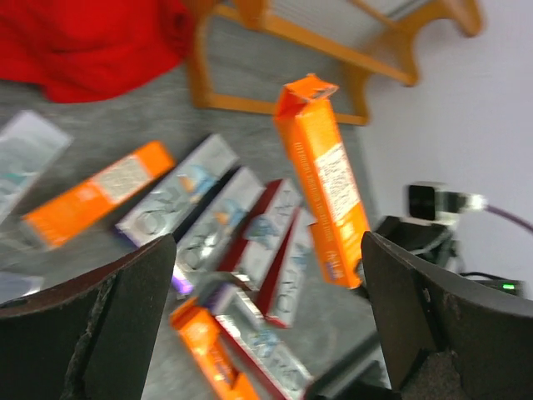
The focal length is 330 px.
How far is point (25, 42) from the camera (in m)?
0.314
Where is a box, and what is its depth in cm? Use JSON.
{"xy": [304, 117], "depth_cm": 22.6}
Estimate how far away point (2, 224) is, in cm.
30.1
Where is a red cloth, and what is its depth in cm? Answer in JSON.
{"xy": [89, 50], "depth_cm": 36.3}
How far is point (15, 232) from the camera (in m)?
0.306
